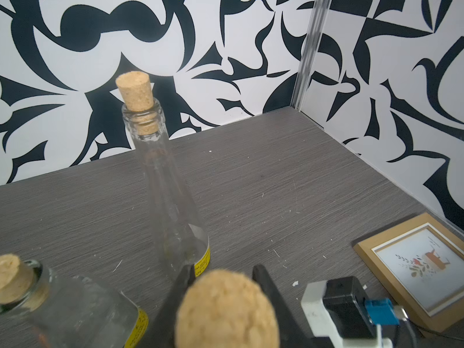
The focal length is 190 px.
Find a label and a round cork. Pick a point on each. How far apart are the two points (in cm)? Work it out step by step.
Label: at (138, 328), depth ≈ 22.0 cm
Round cork: at (225, 315), depth ≈ 5.9 cm
Offset in the image plane ≈ 16.0 cm
Depth offset = 22.0 − 5.9 = 16.1 cm
Straight-line distance = √(offset in the image plane² + depth offset²) = √(16.0² + 16.1²) = 22.7 cm
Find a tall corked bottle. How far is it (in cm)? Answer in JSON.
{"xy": [181, 238], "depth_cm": 23.2}
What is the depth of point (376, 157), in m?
0.591
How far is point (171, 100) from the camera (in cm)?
59.5
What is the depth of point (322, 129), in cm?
68.5
